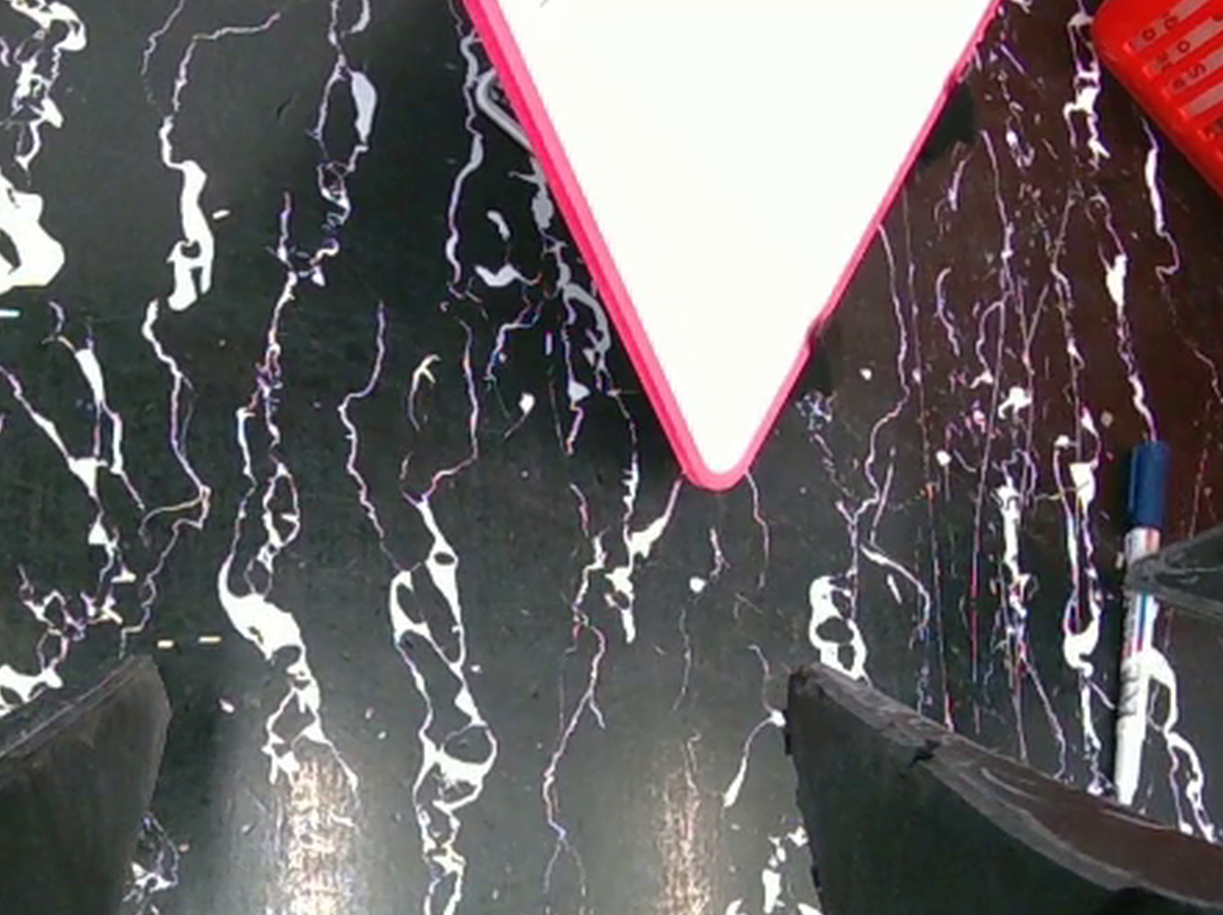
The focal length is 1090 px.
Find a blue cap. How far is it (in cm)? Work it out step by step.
Pixel: (1146, 503)
Edges: (1146, 442), (1146, 528)
Apparent span = 528 - 442 = 86 px
Real span ≈ 4.0 cm
Depth = focal length * real span / apparent span = 1090 * 4.0 / 86 = 50.7 cm
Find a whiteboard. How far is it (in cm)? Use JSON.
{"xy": [727, 42], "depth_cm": 32.2}
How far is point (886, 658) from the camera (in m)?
0.42
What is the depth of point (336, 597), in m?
0.34
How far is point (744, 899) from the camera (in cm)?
37.7
